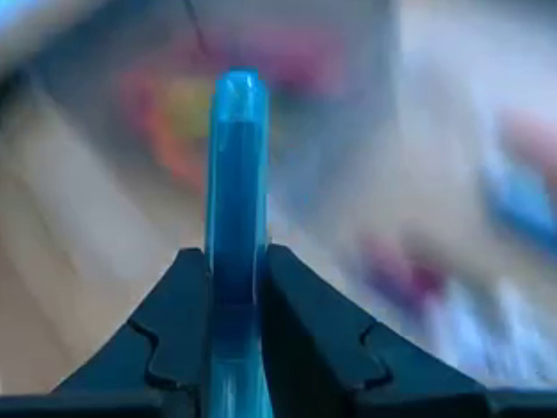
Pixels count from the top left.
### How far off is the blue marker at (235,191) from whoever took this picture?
0.096 m

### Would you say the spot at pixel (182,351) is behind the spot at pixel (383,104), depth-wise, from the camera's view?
no

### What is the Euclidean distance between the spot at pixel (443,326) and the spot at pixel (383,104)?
0.122 m

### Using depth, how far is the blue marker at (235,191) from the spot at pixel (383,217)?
0.194 m

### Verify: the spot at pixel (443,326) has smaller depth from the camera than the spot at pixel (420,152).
yes

